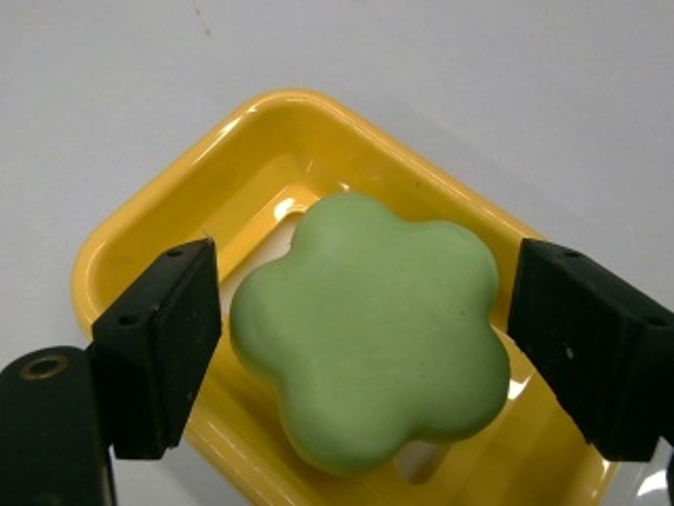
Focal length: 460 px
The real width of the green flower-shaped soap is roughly six centimetres.
